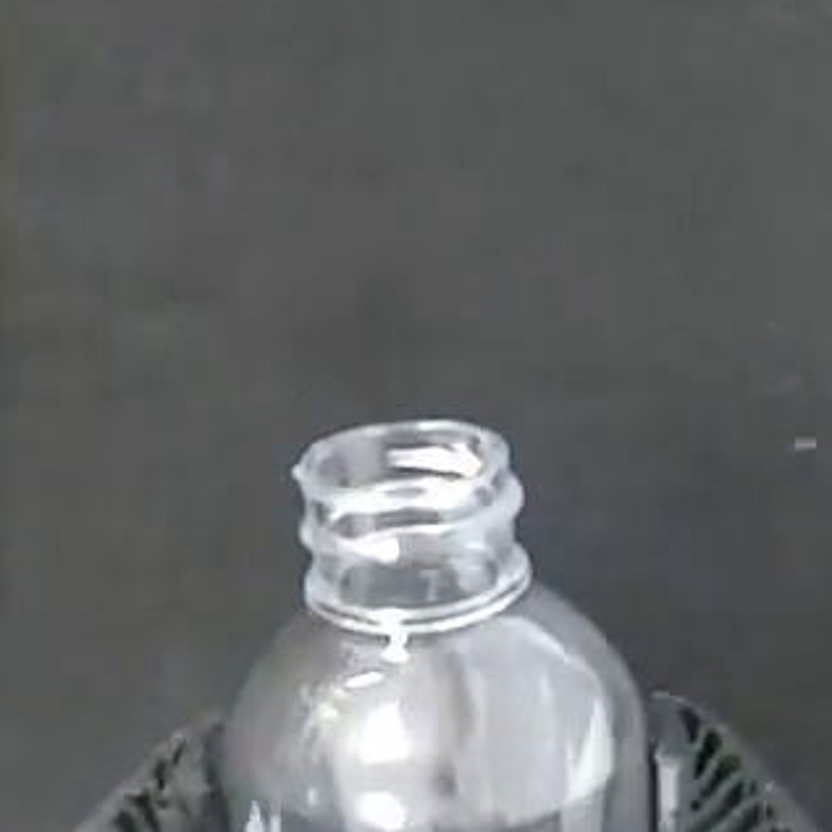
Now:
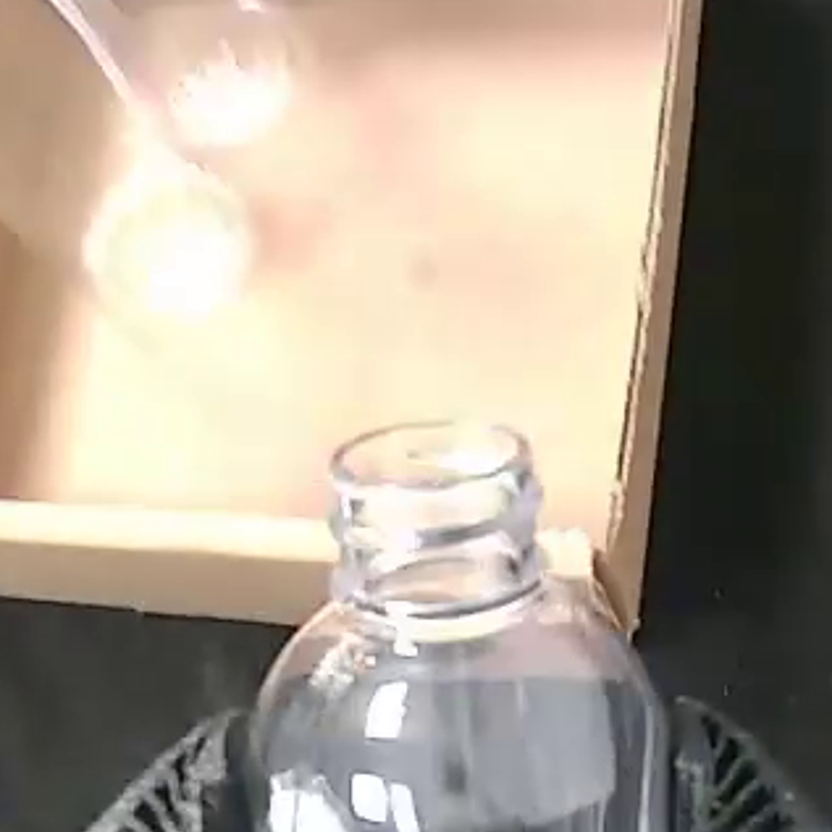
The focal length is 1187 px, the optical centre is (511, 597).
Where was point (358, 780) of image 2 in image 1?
moved
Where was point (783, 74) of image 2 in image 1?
out of view
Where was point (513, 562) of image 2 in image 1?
moved
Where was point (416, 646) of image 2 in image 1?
moved
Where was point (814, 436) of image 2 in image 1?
out of view
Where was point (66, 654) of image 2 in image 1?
out of view
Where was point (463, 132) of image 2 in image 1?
out of view
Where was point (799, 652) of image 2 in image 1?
out of view
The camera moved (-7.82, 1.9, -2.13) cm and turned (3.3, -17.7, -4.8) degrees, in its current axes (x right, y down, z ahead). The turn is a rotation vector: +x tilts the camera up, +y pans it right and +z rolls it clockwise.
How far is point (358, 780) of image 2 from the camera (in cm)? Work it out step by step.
Same point in image 1: it moved, so can't triangulate
Estimated depth ≈ 11.0 cm
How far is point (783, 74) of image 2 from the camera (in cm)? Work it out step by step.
Same point in image 1: out of view, so can't triangulate
Estimated depth ≈ 24.3 cm
